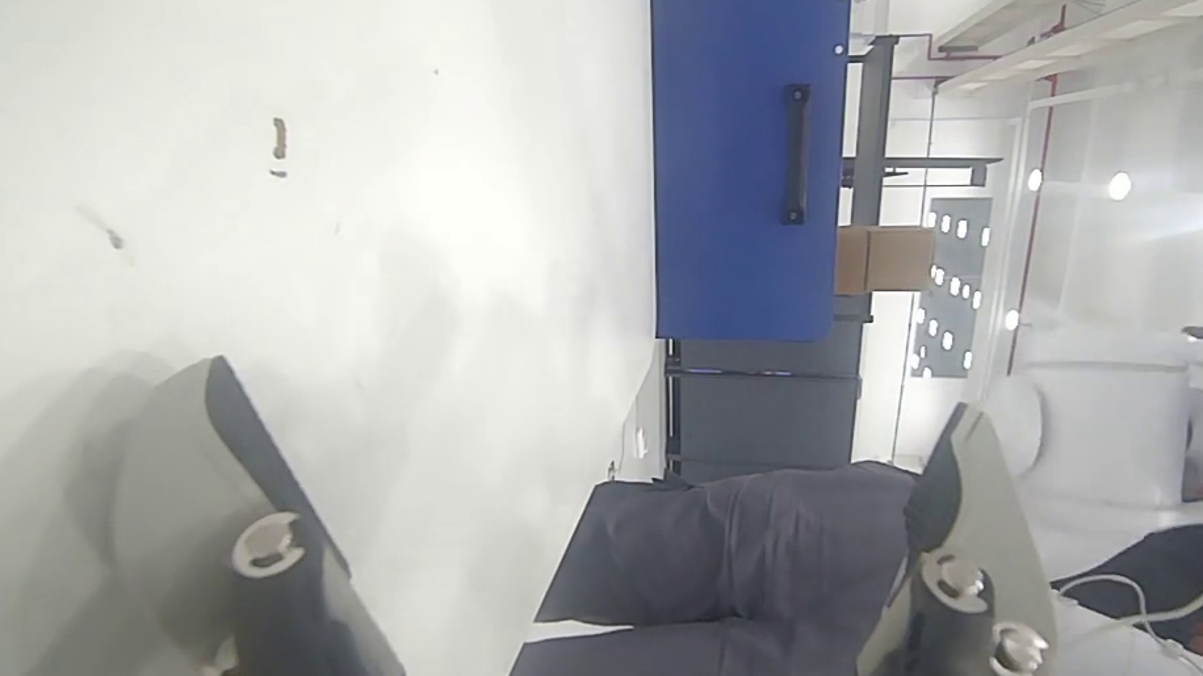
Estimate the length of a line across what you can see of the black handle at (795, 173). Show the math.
Real size ≈ 13.7 cm
Opposite edges: (794, 225), (798, 84)
Size in pixels = √((798 - 794)² + (225 - 84)²) = 141 px
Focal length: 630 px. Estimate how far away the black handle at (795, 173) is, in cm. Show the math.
Distance from the camera = focal length × real size / size in pixels = 630 × 13.7 / 141 = 61.2 cm
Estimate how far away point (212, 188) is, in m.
0.11
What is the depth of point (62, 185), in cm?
8.3
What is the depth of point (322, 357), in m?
0.14
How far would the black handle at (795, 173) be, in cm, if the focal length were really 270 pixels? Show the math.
Distance from the camera = focal length × real size / size in pixels = 270 × 13.7 / 141 = 26.2 cm
